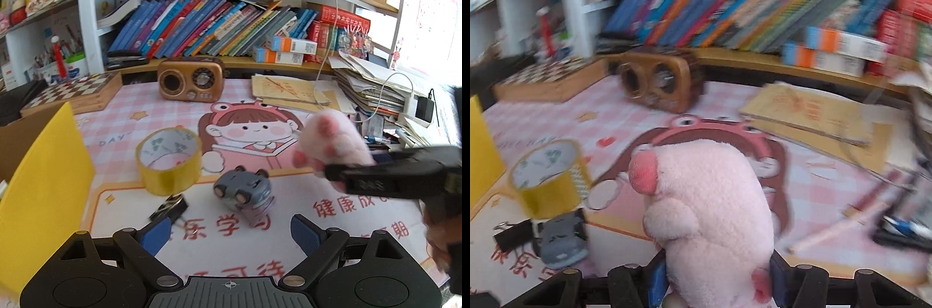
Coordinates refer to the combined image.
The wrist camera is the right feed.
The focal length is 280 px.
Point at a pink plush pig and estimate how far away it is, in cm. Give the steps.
Pixel: (712, 216)
Edges: (661, 247), (772, 217)
Span in pixels = sqrt((772 - 661)**2 + (247 - 217)**2) = 115 px
Actual span ~ 4.8 cm
Distance = focal length * actual span / span in pixels = 280 * 4.8 / 115 = 11.7 cm
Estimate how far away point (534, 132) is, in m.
0.381
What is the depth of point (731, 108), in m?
0.408
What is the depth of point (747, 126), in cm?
36.8
